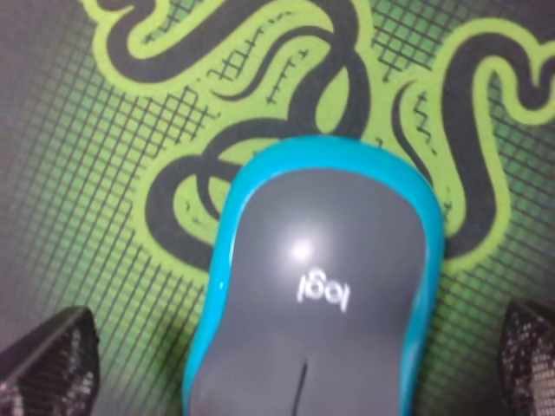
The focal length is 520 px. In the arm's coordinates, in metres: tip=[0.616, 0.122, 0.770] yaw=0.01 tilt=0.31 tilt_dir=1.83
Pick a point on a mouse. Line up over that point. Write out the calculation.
Mouse: at (320, 294)
Going straight down, the gripper lands at: (296, 342)
Error right in the image ≈ 0.006 m
Error up in the image ≈ 0.011 m
Image right, in the arm's axes = (cos(yaw), sin(yaw)) = (cos(0.01), sin(0.01)) = (1.000, 0.010)
Image up, in the arm's axes = (-sin(yaw), cos(yaw)) = (-0.010, 1.000)
Move = error right × image right + error up × image up = 0.006 × (1.000, 0.010) + 0.011 × (-0.010, 1.000) = (0.006, 0.011) m
Goal = tip + move = (0.616, 0.122) + (0.006, 0.011) = (0.622, 0.133) m
Length of the move = √(0.006² + 0.011²) = 0.013 m
Lined up already (within 0.02 m)? 0.013 < 0.02, so yes
